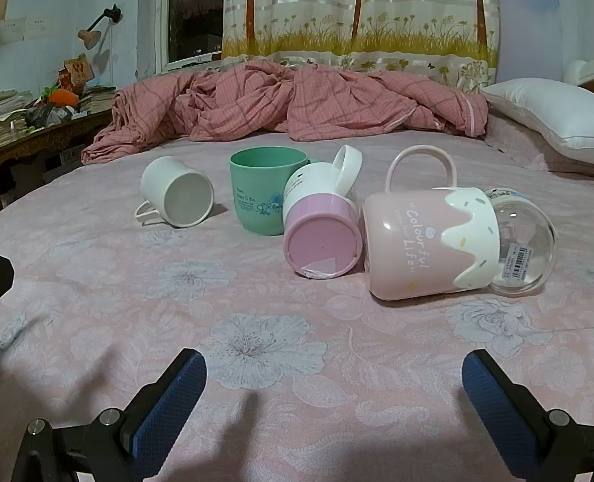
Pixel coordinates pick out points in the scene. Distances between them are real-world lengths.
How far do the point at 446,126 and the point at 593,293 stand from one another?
0.955 m

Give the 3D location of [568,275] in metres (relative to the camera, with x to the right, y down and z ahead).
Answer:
(0.263, 0.030, 0.213)

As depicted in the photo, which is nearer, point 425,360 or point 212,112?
point 425,360

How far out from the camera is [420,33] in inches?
37.00

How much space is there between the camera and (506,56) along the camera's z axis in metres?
0.916

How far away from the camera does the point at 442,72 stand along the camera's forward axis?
1.011 metres

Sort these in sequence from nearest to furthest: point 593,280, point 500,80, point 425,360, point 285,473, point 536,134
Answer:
1. point 285,473
2. point 425,360
3. point 593,280
4. point 536,134
5. point 500,80

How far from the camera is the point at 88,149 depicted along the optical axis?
999 mm

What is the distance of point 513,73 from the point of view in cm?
94.0

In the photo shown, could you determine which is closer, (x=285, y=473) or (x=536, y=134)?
(x=285, y=473)

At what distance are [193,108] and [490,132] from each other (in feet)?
3.621

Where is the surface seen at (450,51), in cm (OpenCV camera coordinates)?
(57.3, -76.7, 94.2)

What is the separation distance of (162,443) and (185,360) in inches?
1.29

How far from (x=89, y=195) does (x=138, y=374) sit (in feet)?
1.951

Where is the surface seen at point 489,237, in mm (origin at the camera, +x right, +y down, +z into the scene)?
(128, -4, 178)

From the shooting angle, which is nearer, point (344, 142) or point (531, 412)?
point (531, 412)

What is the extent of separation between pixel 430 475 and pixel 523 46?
60.18 inches

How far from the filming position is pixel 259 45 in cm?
118.0

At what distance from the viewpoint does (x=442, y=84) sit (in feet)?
3.378

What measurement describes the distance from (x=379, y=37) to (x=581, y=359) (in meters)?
1.300

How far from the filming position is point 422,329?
183 millimetres

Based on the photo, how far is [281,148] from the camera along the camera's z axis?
1.257 ft

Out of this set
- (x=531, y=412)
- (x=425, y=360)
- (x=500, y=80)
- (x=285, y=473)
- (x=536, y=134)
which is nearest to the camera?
(x=531, y=412)
